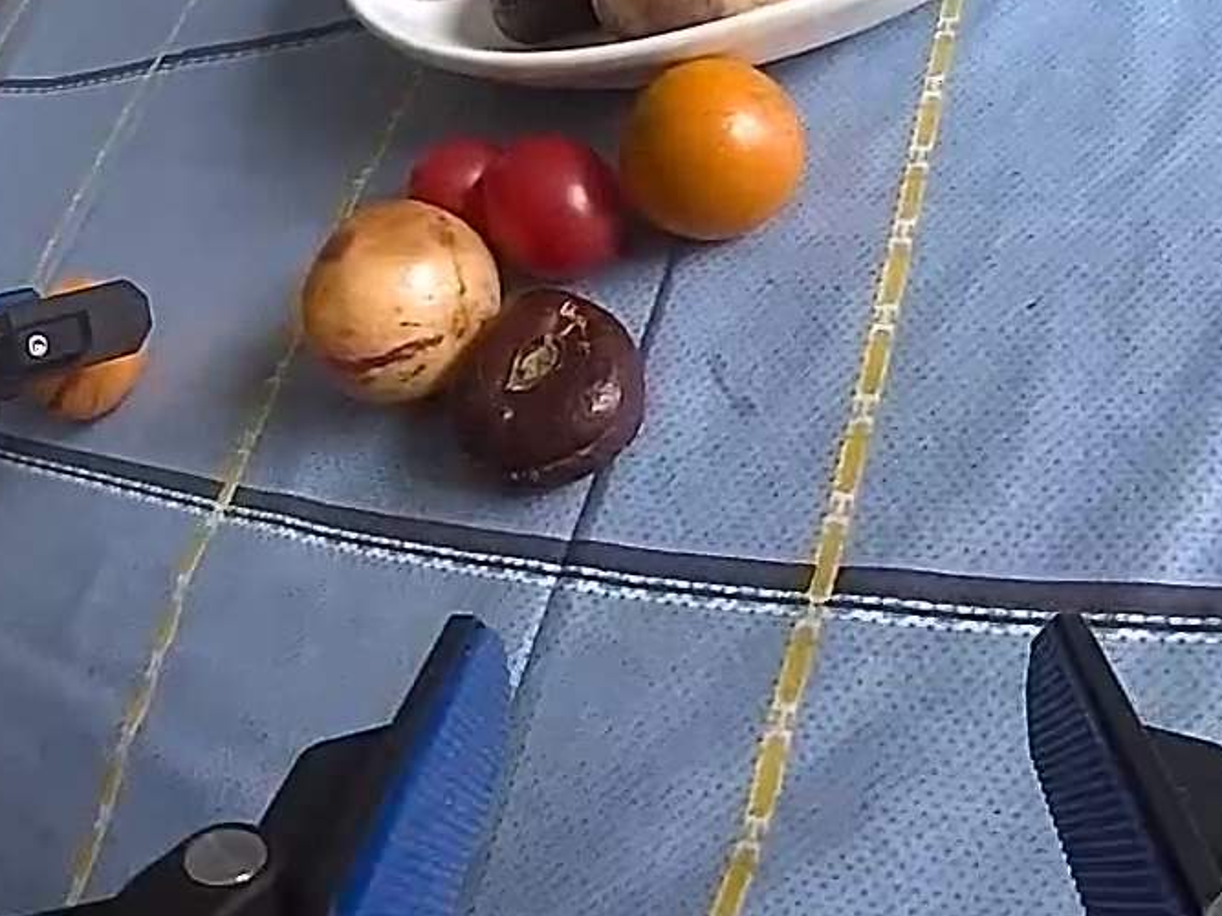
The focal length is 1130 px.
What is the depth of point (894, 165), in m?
0.244
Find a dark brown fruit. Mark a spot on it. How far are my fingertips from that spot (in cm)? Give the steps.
Where the fingertips would meet: pixel (783, 664), depth ~ 12.9 cm
Dark brown fruit: pixel (546, 398), depth ~ 21.6 cm
Forward = object depth - fingertip depth = 21.6 - 12.9 = 8.7 cm
Right of the fingertips ~ -4.5 cm
Down from the fingertips ~ -2.8 cm
Straight-line distance = sqrt(forward**2 + right**2 + down**2) = sqrt(8.7**2 + (-4.5)**2 + (-2.8)**2) = 10.2 cm
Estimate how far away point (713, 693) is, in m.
0.195
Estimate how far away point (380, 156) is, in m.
0.303
